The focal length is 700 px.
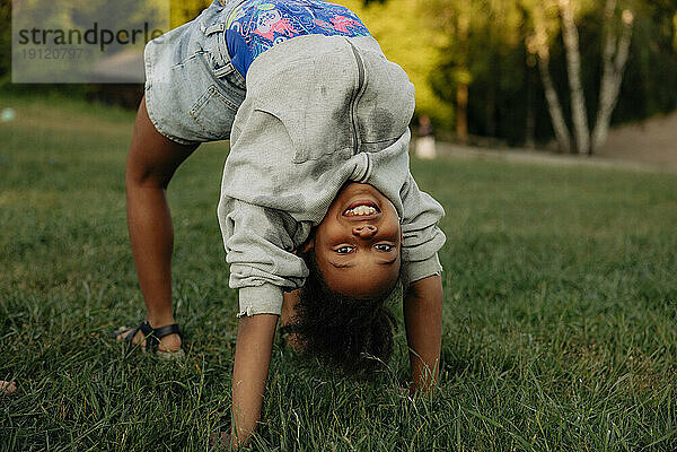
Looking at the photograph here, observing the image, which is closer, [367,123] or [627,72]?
[367,123]

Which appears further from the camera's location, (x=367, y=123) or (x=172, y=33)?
(x=172, y=33)

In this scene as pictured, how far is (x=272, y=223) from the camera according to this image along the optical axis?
173 centimetres

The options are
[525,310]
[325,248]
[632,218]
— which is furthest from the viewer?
[632,218]

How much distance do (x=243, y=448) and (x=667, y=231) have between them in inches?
180

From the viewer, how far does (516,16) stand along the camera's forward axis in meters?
19.4

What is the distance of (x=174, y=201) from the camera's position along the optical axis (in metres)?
6.20

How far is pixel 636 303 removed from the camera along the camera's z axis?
317 centimetres

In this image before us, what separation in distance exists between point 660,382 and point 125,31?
1965 centimetres

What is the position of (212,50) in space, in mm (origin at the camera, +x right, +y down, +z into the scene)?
(-365, -509, 2031)

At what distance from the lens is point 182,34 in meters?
2.25

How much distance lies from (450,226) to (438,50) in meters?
20.9

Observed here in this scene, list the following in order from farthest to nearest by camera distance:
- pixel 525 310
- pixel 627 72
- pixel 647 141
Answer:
1. pixel 647 141
2. pixel 627 72
3. pixel 525 310

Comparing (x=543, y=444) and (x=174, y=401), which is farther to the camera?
(x=174, y=401)

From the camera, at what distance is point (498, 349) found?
2449 millimetres

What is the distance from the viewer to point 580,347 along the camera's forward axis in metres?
2.62

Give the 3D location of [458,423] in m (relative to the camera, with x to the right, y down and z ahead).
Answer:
(0.31, 0.51, 1.81)

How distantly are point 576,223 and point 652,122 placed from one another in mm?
24983

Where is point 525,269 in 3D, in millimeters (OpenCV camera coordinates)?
(1015, 236, 3809)

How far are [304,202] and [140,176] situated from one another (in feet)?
3.31

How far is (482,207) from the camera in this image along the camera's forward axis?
268 inches

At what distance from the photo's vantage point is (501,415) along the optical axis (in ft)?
6.17

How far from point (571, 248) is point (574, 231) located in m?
0.93
